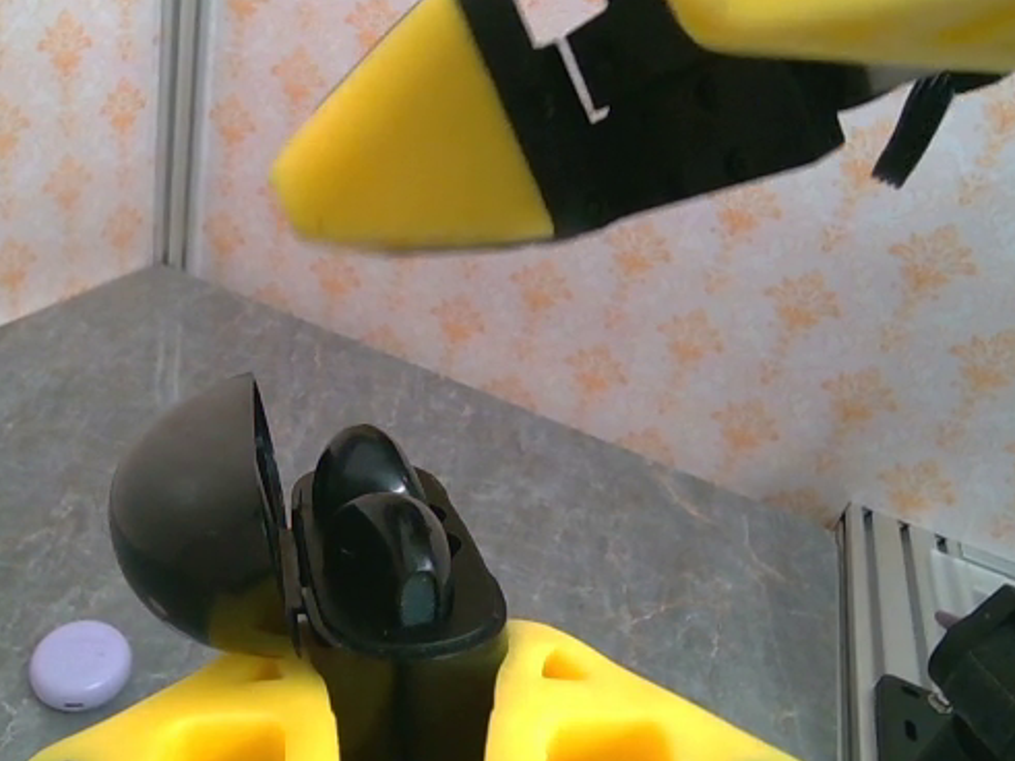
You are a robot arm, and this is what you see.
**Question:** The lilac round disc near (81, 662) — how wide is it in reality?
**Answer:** 1.9 inches

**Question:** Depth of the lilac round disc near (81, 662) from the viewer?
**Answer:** 16.1 inches

